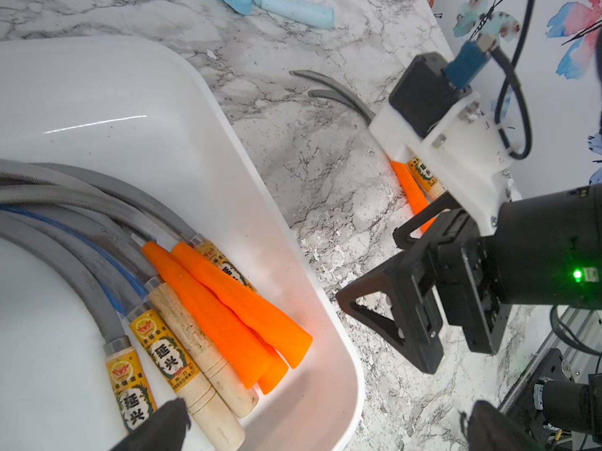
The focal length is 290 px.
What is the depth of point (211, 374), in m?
0.242
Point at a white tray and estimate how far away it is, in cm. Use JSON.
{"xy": [16, 416], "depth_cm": 19.9}
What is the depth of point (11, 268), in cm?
21.5
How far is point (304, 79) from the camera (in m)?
0.398
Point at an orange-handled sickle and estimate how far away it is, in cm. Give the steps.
Position in the image: (242, 349)
Edge pixels: (167, 252), (261, 376)
Apparent size = sqrt((261 - 167)**2 + (376 - 252)**2) = 156 px
Physical size ~ 12.9 cm
Depth = focal length * physical size / apparent size = 290 * 12.9 / 156 = 24.0 cm
